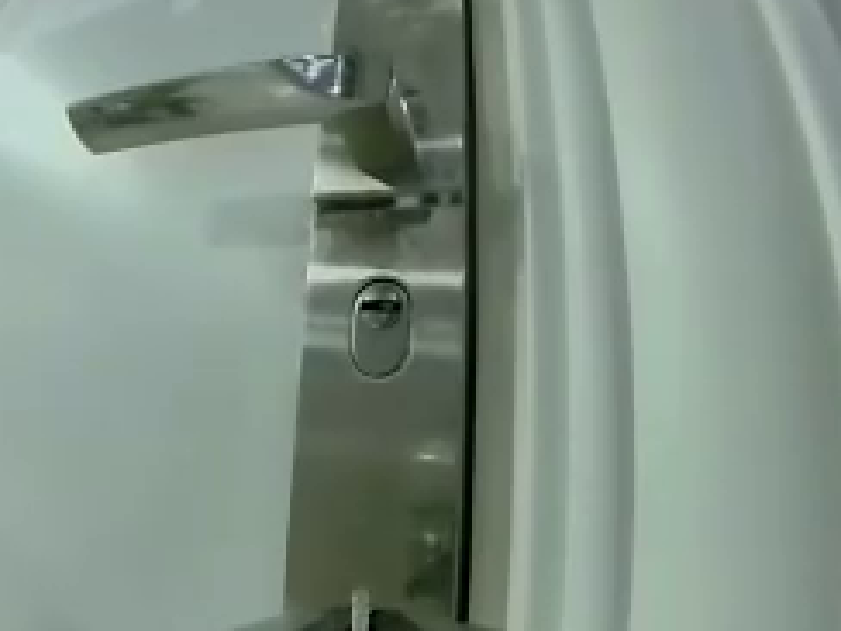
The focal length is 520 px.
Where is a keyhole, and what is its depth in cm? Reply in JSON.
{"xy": [380, 322], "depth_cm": 19.1}
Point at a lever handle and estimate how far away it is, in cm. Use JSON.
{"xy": [225, 108], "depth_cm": 16.4}
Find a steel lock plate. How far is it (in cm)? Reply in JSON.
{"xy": [394, 432], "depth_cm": 18.2}
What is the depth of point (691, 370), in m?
0.134
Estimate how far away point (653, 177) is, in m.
0.147
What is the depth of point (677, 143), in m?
0.146
